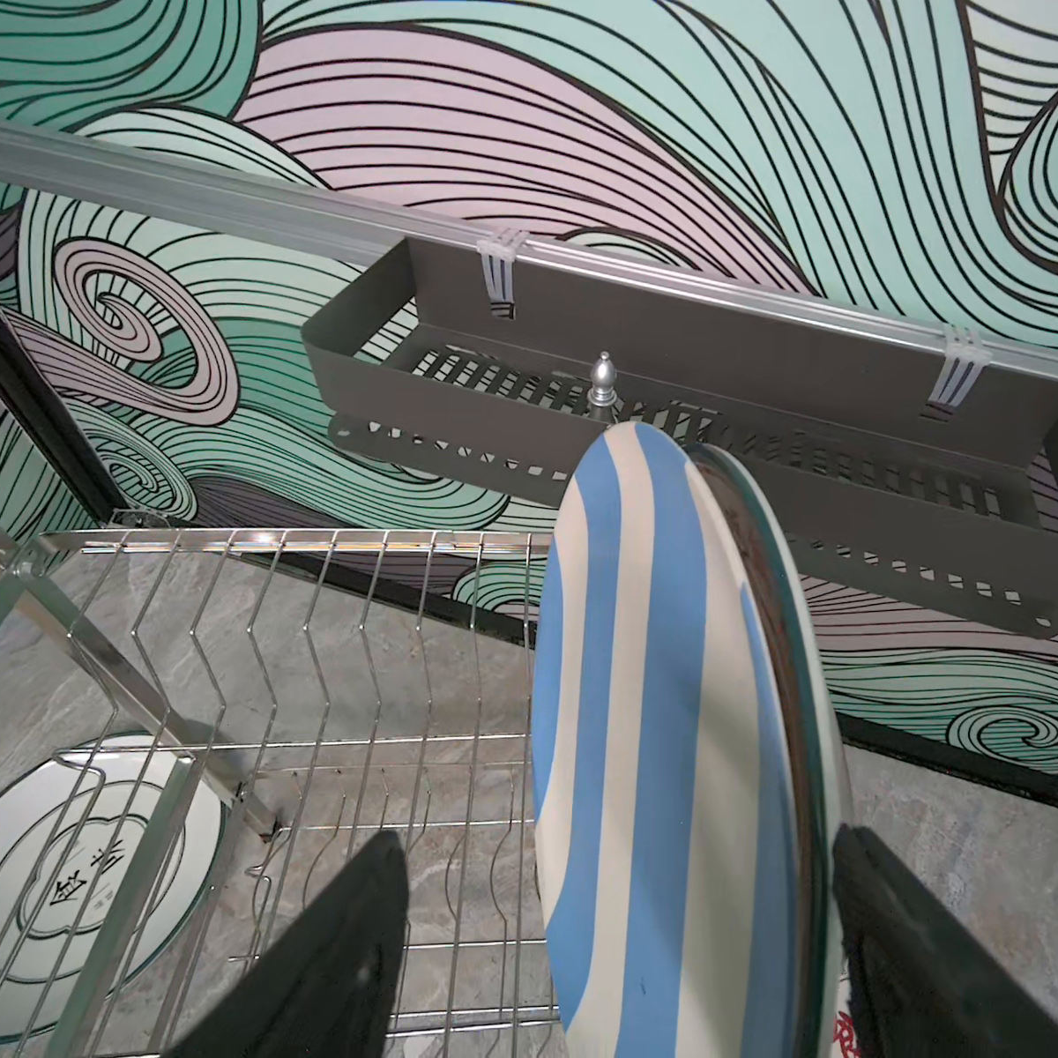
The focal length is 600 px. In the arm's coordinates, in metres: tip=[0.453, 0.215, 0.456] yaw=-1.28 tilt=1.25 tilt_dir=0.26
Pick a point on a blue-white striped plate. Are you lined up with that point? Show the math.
Blue-white striped plate: pixel (696, 994)
Spot straight below the gripper: (573, 1001)
Error right in the image: about 0.025 m
Error up in the image: about -0.007 m
Image right, in the arm's axes = (cos(yaw), sin(yaw)) = (cos(-1.28), sin(-1.28)) = (0.287, -0.958)
Image up, in the arm's axes = (-sin(yaw), cos(yaw)) = (0.958, 0.287)
Move = error right * image right + error up * image up = 0.025 * (0.287, -0.958) + (-0.007) * (0.958, 0.287) = (0.000, -0.026) m
New position = tip + move = (0.453, 0.215) + (0.000, -0.026) = (0.453, 0.189) m
Distance to move = sqrt(0.000^2 + (-0.026)^2) = 0.026 m
Lined up (within 0.02 m)? 0.026 >= 0.02, so no
